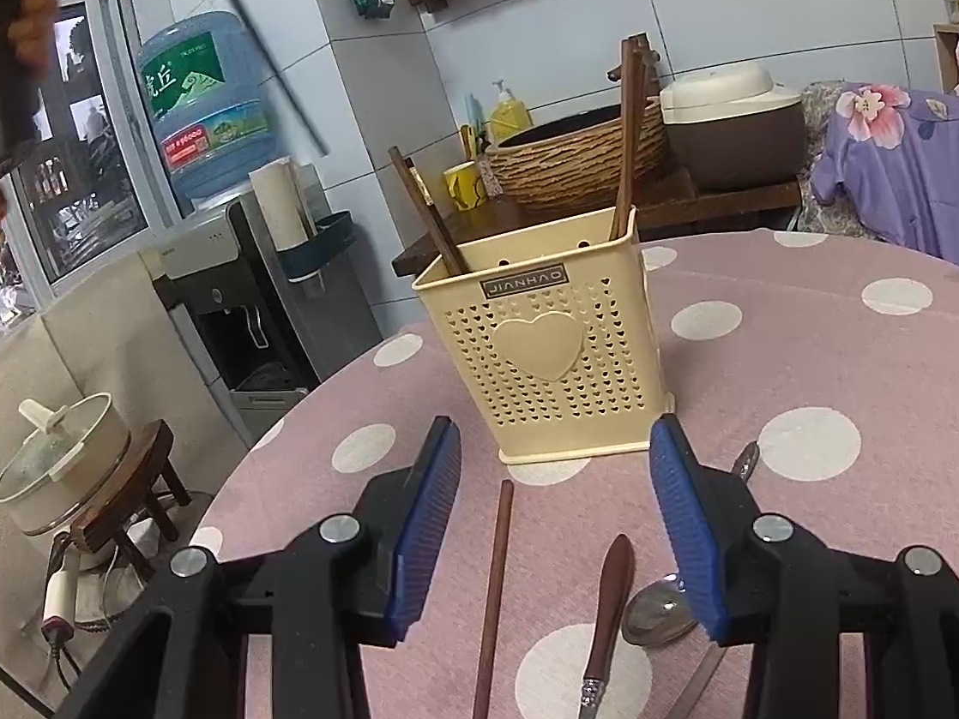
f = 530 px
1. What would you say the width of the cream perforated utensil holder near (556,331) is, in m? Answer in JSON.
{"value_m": 0.131}
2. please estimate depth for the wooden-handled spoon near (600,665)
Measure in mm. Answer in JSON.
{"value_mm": 208}
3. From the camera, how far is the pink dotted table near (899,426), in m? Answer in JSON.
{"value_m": 0.282}
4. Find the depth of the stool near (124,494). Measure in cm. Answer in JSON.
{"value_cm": 45.6}
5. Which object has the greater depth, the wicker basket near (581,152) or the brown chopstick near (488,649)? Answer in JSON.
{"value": "wicker basket"}
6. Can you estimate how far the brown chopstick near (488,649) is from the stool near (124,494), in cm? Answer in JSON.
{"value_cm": 54.6}
